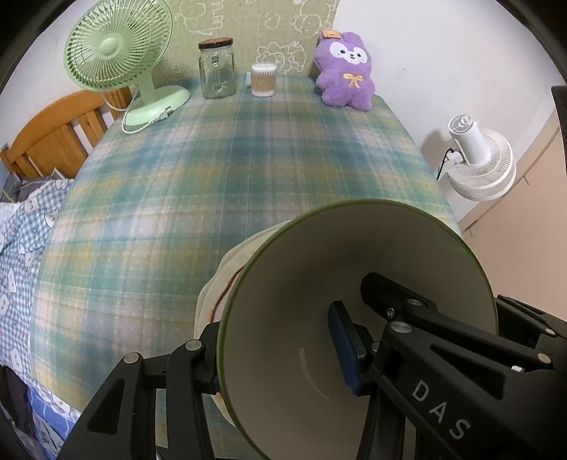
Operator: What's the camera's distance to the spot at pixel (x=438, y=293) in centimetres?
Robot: 9.8
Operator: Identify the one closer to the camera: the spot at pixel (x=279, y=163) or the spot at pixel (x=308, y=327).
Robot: spot at pixel (x=308, y=327)
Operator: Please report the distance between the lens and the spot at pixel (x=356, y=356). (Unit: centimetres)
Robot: 7.2
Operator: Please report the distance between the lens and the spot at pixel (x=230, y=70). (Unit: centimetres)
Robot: 32.8
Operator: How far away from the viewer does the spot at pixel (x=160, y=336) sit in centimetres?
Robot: 18.0
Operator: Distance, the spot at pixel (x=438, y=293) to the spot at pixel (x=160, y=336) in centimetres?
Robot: 23.6
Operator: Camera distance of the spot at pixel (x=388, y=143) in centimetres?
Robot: 35.4
